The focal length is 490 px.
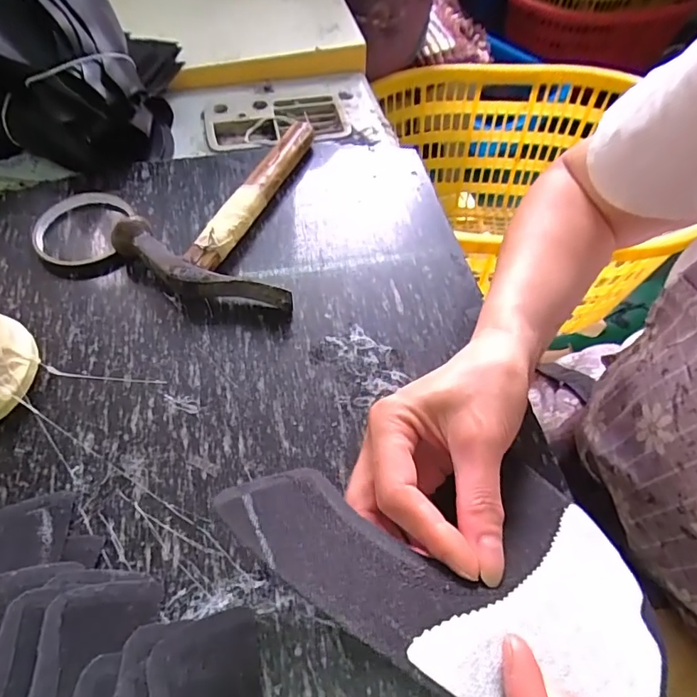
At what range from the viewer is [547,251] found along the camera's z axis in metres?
0.324

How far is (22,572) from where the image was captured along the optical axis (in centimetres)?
24.7

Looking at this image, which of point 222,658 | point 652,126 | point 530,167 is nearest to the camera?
point 222,658

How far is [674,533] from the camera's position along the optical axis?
261mm

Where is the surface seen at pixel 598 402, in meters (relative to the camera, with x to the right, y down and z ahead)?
(0.158, 0.035, 0.322)

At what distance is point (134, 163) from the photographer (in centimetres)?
44.5

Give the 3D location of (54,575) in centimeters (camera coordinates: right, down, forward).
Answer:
(-15.5, 11.9, 24.8)

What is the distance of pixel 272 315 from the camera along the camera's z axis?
360 mm

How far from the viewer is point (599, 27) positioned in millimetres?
1720

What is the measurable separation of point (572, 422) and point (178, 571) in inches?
13.12

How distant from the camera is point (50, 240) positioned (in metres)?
0.394

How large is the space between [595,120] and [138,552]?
3.726 ft

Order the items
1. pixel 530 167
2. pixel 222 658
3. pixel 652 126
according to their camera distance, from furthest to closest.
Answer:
pixel 530 167
pixel 652 126
pixel 222 658

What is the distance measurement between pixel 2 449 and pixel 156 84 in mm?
429

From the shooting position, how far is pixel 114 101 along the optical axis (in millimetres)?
428

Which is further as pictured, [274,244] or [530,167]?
[530,167]

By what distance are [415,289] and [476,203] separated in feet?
3.103

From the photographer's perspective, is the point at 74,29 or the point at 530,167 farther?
the point at 530,167

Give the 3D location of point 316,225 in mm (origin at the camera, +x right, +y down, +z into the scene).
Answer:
(-28, -104, 413)

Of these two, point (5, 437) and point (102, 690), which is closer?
point (102, 690)

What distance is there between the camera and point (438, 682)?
163 millimetres

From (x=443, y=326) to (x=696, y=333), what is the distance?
15.2 cm

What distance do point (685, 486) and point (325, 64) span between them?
567 mm
